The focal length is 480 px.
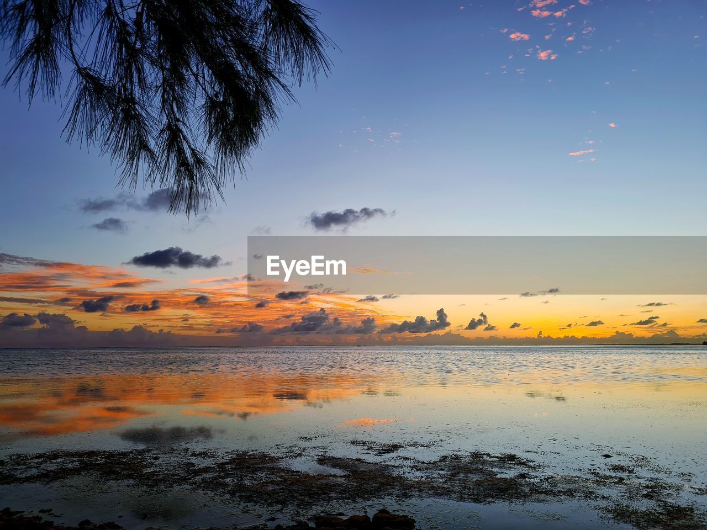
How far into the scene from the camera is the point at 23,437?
931 cm

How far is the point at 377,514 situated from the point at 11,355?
304ft

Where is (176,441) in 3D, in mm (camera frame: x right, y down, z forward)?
(-3279, 3269, 8852)

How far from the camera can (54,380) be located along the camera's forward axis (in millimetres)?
23797

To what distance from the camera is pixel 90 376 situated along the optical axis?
1040 inches

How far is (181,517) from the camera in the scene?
5.09m

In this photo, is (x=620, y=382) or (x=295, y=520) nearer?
(x=295, y=520)

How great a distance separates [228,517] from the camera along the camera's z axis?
5.08 metres

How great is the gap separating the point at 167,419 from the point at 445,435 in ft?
21.2

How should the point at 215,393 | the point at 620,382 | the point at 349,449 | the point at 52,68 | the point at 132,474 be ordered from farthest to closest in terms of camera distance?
the point at 620,382 > the point at 215,393 > the point at 349,449 > the point at 132,474 > the point at 52,68

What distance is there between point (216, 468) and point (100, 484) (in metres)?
1.50

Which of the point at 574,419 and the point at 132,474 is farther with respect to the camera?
the point at 574,419

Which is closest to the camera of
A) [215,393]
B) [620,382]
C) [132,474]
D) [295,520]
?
[295,520]

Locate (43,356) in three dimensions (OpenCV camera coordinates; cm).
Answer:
(-4596, 1355, 7081)

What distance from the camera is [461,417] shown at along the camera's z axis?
1165 centimetres

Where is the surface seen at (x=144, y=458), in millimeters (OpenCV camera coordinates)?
(-3319, 3073, 7586)

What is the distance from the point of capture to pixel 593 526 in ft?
16.3

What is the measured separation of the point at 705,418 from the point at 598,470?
6626 millimetres

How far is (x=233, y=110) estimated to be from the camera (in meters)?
4.25

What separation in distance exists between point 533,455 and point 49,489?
7030 millimetres

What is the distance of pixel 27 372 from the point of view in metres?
30.2

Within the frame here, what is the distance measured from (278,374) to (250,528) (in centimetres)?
2293
